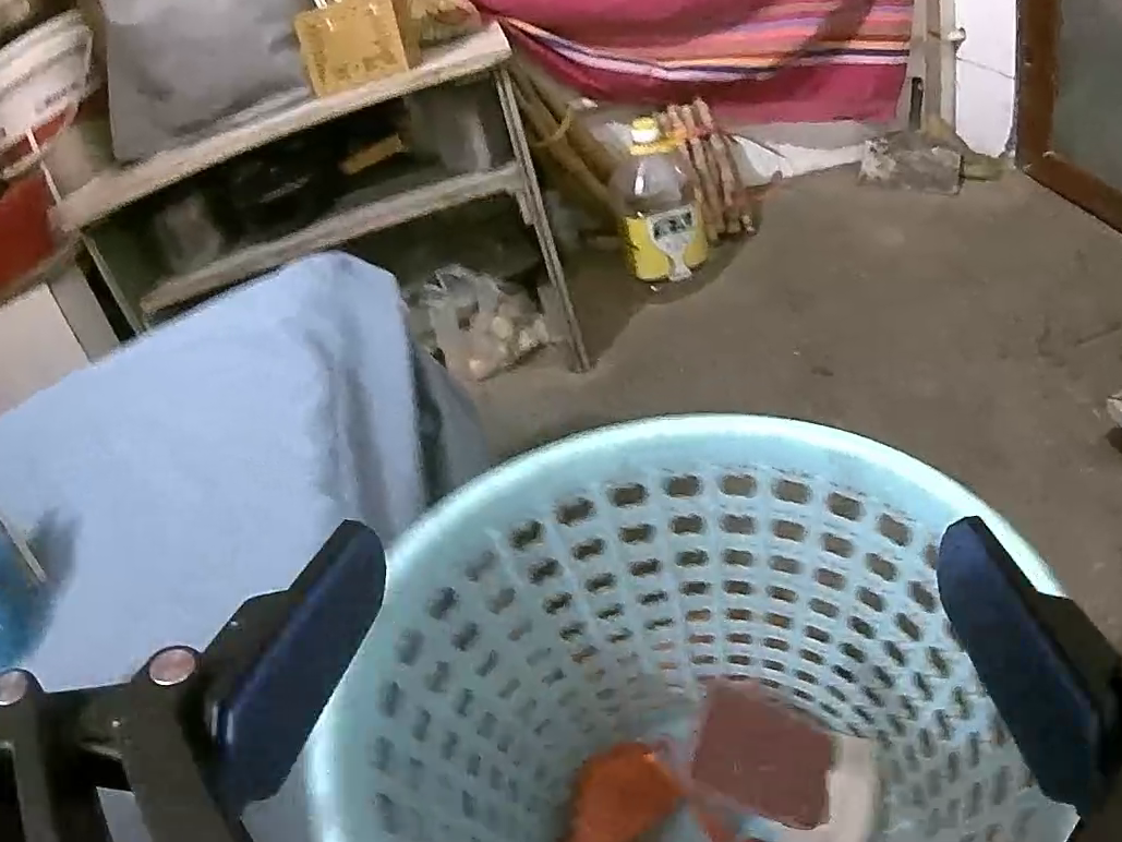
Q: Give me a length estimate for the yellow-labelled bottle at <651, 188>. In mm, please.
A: 307
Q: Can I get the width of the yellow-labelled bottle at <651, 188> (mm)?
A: 144
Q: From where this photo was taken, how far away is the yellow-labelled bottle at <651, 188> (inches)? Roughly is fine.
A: 47
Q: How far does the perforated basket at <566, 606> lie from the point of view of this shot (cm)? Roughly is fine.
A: 30
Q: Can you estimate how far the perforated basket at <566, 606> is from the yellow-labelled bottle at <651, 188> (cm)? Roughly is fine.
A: 99
